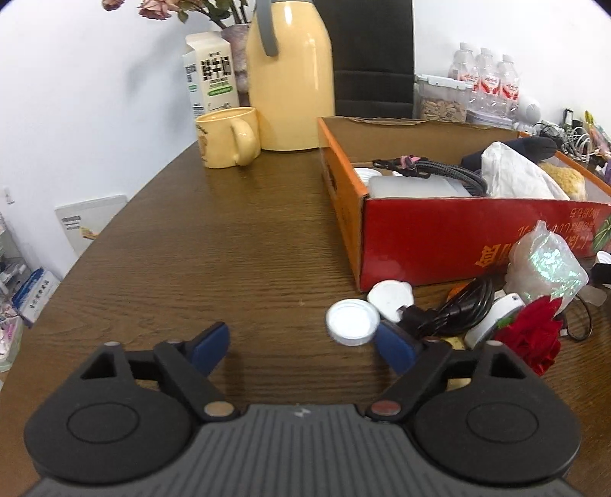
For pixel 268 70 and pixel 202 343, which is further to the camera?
pixel 268 70

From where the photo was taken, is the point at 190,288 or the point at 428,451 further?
the point at 190,288

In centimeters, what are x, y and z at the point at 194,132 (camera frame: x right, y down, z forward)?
(-28.4, -31.9, 65.1)

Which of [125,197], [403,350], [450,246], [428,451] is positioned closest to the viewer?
[428,451]

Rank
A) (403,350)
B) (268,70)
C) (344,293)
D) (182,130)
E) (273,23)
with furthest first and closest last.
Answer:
(182,130) > (268,70) > (273,23) > (344,293) > (403,350)

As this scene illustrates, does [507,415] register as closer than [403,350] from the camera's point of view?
Yes

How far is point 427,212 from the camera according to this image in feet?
0.48

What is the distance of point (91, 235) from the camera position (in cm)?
86.6

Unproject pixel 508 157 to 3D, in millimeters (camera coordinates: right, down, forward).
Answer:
(210, -101, 225)

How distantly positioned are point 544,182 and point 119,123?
0.93 metres

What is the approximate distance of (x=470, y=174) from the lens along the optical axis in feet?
0.73

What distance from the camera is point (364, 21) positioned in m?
0.39

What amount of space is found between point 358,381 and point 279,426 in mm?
98

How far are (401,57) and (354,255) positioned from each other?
476 mm

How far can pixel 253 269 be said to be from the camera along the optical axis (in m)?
0.22

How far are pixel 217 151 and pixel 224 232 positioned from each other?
18.1 cm

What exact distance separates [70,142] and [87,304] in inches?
33.14

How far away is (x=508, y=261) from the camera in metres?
0.18

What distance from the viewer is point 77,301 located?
0.20 metres

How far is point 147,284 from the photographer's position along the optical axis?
0.695 feet

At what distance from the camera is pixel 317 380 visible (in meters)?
0.14

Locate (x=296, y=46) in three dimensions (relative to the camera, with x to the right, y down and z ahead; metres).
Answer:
(-0.011, -0.298, 0.327)

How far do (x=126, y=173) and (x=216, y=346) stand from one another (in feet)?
2.74
